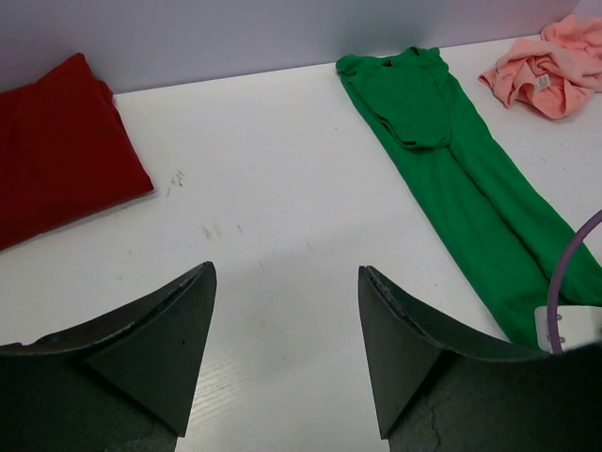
Query: which is nearer, pixel (517, 204) or pixel (464, 379)
Result: Pixel (464, 379).
Query: Measure the bare white tabletop @ (273, 188) to pixel (464, 379), straight line.
Result: 438 millimetres.
Query: Is the camera closer to pixel (100, 435) than to the bare white tabletop @ (273, 188)? (yes/no)
Result: Yes.
Query: In the actual world, pixel (517, 204) is how far from pixel (394, 416)?
Result: 519 millimetres.
